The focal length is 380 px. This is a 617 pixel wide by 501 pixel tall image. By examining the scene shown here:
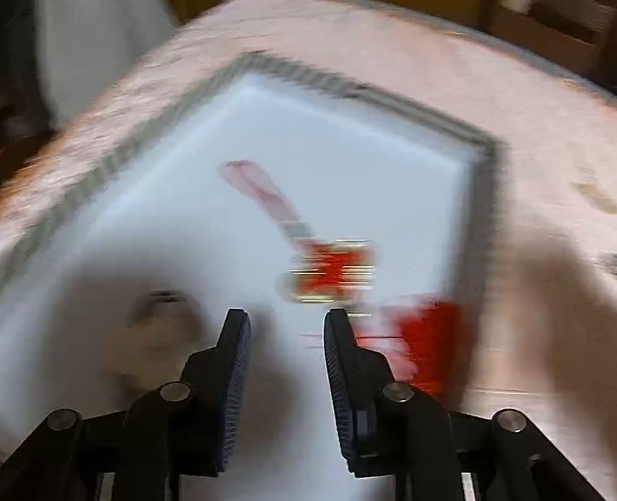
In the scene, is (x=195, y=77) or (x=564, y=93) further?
(x=564, y=93)

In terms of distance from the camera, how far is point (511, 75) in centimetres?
44.6

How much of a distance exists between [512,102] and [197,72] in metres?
0.37

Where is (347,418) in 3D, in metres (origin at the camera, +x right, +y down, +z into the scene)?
(0.009, 0.036, 0.076)

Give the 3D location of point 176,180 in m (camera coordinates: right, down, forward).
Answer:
(-0.087, -0.046, 0.236)

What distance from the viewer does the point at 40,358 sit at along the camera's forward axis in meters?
0.15

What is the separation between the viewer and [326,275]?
0.683 ft

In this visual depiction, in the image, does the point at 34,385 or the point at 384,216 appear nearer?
the point at 34,385

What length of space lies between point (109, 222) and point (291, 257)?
0.12 meters

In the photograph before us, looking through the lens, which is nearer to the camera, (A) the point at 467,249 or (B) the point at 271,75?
(A) the point at 467,249

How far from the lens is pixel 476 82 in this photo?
0.40 meters

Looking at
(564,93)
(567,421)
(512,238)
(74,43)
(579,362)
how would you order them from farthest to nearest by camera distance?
(74,43) → (564,93) → (512,238) → (579,362) → (567,421)

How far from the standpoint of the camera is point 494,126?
0.34 metres

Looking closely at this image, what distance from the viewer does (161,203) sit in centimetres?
22.4

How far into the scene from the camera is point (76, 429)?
63 mm

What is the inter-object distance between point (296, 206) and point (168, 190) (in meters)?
0.08

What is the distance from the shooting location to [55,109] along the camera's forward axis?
620mm

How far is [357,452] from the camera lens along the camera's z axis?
67mm

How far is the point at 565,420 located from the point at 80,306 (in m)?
0.28

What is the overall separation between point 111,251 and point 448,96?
1.171 ft

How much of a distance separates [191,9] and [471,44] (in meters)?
0.86

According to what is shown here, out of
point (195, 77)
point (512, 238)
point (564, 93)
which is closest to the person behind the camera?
point (512, 238)

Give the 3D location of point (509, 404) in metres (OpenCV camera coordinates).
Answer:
(0.111, 0.086, 0.176)
